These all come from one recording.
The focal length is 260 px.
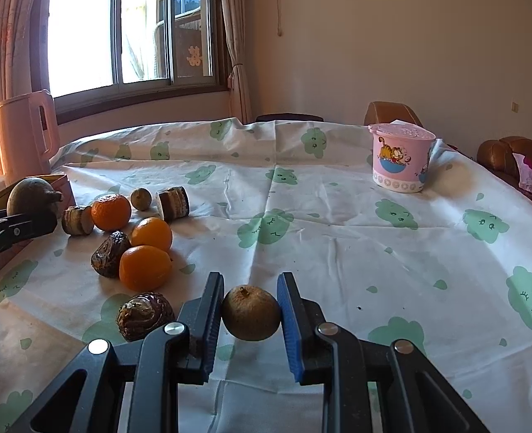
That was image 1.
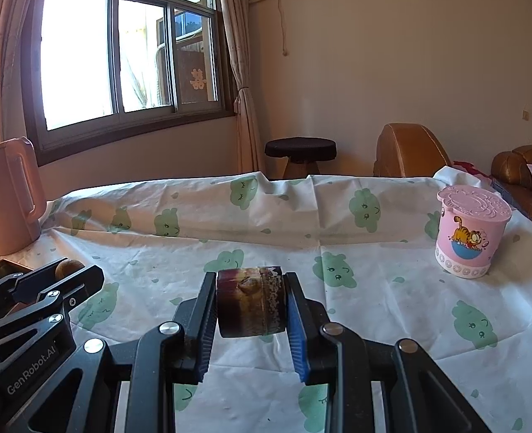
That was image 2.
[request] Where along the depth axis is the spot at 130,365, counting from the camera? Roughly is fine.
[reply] Maybe 6 centimeters.
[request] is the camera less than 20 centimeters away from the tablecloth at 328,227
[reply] no
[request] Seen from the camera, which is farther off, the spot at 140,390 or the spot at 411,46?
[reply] The spot at 411,46.
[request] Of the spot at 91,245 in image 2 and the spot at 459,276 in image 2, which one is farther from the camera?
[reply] the spot at 91,245 in image 2
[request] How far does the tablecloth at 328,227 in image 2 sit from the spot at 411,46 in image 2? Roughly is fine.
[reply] Close to 235 centimeters.
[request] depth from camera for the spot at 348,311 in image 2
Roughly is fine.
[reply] Approximately 21 centimeters.
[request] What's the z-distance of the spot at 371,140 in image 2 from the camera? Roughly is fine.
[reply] Approximately 217 centimeters.
